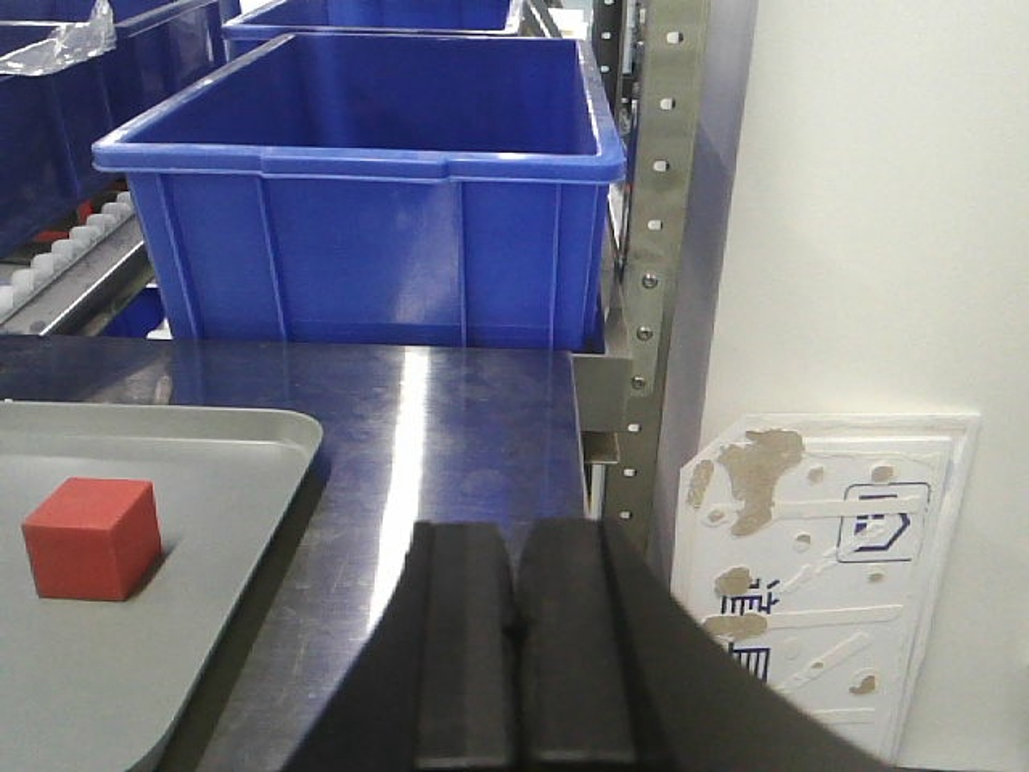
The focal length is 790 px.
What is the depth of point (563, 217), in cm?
53.8
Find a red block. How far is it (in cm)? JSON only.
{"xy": [94, 537], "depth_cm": 30.6}
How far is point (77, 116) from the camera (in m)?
0.858
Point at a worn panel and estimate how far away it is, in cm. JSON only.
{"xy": [820, 547], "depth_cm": 87.7}
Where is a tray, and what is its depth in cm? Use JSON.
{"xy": [209, 451], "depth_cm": 42.3}
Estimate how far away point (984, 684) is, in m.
0.978
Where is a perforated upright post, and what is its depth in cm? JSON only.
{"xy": [660, 242], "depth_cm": 68.0}
